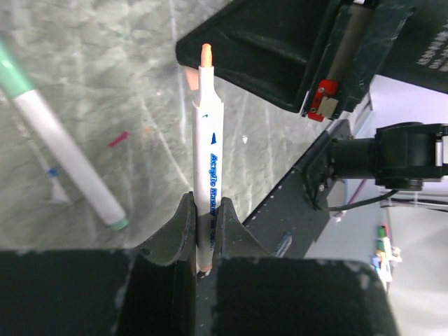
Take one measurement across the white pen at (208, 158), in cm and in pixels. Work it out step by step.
Physical size ≈ 1.2 cm
Edges: (193, 158), (222, 158)
Size in pixels = 222 − 193 = 29 px
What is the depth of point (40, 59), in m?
0.15
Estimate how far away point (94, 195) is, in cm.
16.7
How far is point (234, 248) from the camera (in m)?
0.08
